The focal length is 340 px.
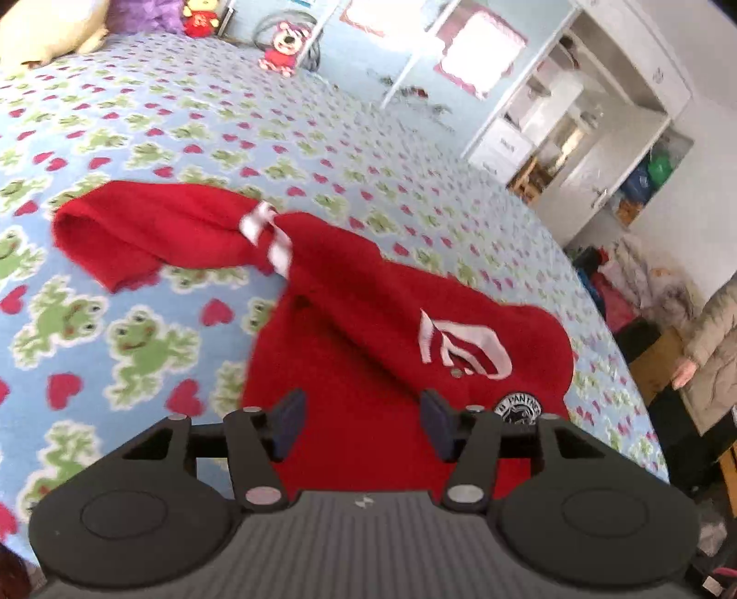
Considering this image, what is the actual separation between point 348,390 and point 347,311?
0.07 meters

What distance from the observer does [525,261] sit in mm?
892

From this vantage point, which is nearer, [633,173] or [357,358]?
[357,358]

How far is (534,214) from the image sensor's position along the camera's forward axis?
152.0 centimetres

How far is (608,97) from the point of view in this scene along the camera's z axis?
2138mm

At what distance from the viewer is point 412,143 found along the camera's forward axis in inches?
45.26

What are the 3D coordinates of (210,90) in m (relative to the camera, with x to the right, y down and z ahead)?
(-0.367, -0.530, 0.635)

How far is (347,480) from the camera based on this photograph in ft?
0.74

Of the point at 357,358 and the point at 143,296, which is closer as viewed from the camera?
the point at 143,296

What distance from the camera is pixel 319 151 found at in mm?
655

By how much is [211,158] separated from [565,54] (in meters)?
2.71

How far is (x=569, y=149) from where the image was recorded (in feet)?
9.01

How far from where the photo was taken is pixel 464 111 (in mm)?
2025

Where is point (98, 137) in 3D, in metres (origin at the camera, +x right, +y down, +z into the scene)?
(-0.387, -0.254, 0.336)

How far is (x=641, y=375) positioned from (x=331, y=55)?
2627mm

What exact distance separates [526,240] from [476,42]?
1674mm

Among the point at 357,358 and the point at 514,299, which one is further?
the point at 514,299

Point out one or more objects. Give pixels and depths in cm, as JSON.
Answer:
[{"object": "frog-print bed", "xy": [152, 115], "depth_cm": 44.3}]
